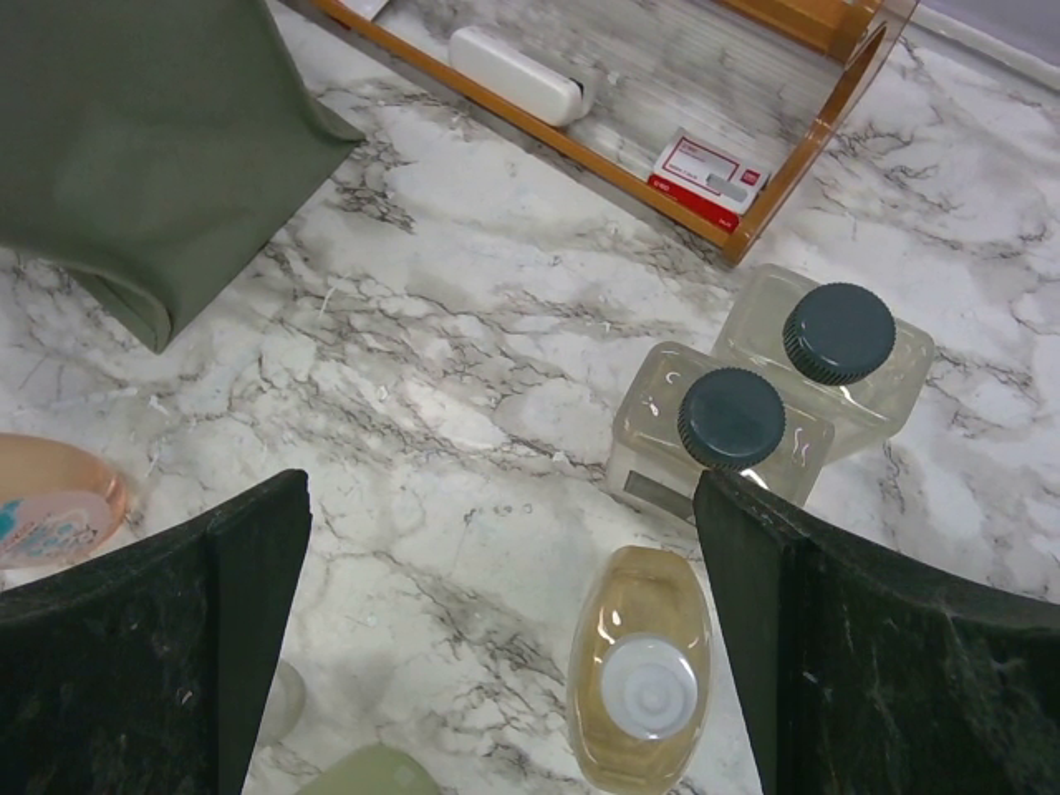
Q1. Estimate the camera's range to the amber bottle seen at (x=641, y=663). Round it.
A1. 20 cm

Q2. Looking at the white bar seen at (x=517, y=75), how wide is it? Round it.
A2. 3 cm

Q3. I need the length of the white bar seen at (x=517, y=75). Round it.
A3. 11 cm

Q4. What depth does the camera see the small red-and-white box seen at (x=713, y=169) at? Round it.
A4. 42 cm

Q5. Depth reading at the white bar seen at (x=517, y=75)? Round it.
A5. 44 cm

